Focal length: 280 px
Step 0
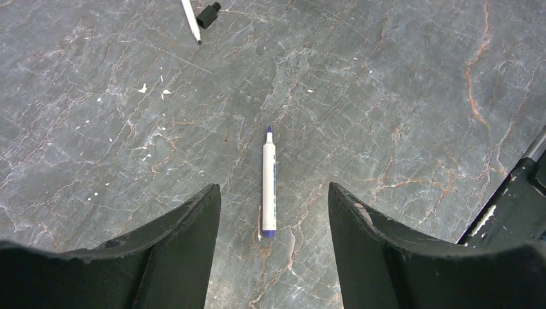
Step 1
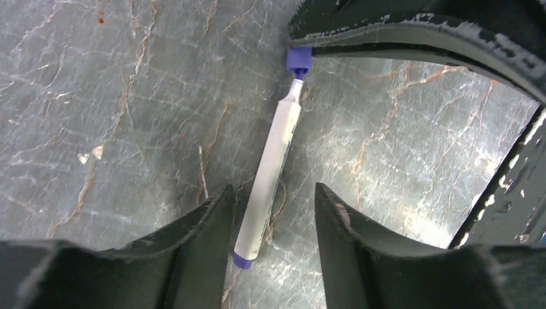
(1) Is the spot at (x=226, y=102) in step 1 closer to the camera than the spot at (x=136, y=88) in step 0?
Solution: yes
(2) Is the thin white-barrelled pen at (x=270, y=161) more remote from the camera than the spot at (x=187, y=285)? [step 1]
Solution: yes
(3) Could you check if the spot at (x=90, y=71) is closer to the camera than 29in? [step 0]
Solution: yes
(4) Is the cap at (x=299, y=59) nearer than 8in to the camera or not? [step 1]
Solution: yes
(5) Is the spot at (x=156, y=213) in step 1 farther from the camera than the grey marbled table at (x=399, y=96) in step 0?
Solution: no
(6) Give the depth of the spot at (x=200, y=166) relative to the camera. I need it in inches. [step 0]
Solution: about 11.2in
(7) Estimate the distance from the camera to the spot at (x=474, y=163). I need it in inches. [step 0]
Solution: about 12.3in
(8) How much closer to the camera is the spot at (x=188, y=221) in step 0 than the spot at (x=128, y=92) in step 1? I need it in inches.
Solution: 1.7in
